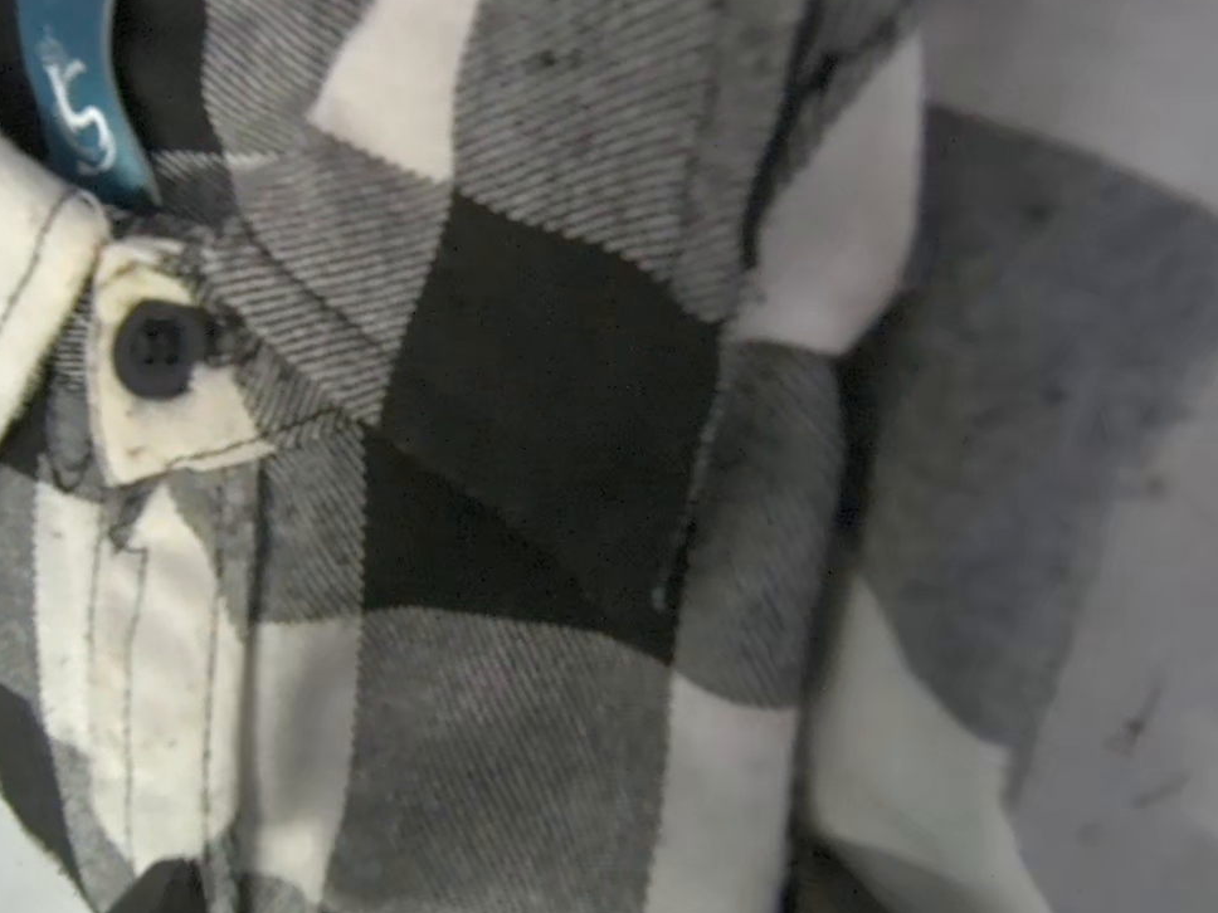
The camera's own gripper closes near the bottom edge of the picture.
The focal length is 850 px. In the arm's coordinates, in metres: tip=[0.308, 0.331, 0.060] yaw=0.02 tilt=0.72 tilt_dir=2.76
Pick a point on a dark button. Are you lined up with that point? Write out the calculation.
Dark button: pixel (164, 338)
Where the gripper would land if lowered straight down: (474, 899)
Offset right in the image ≈ -0.039 m
Offset up in the image ≈ 0.057 m
Image right, in the arm's axes = (cos(yaw), sin(yaw)) = (cos(0.02), sin(0.02)) = (1.000, 0.020)
Image up, in the arm's axes = (-sin(yaw), cos(yaw)) = (-0.020, 1.000)
Move = offset right · image right + offset up · image up = -0.039 · (1.000, 0.020) + 0.057 · (-0.020, 1.000) = (-0.040, 0.056) m
Goal = tip + move = (0.308, 0.331) + (-0.040, 0.056) = (0.268, 0.387) m
Distance to move = √((-0.040)² + 0.056²) = 0.069 m
Lined up (within 0.02 m)? 0.069 ≥ 0.02, so no
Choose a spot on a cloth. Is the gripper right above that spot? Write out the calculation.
Cloth: pixel (592, 512)
Where the gripper would land if lowered straight down: (474, 899)
Offset right in the image ≈ 0.013 m
Offset up in the image ≈ 0.045 m
Image right, in the arm's axes = (cos(yaw), sin(yaw)) = (cos(0.02), sin(0.02)) = (1.000, 0.020)
Image up, in the arm's axes = (-sin(yaw), cos(yaw)) = (-0.020, 1.000)
Move = offset right · image right + offset up · image up = 0.013 · (1.000, 0.020) + 0.045 · (-0.020, 1.000) = (0.012, 0.045) m
Goal = tip + move = (0.308, 0.331) + (0.012, 0.045) = (0.320, 0.376) m
Distance to move = √(0.012² + 0.045²) = 0.047 m
Lined up (within 0.02 m)? 0.047 ≥ 0.02, so no
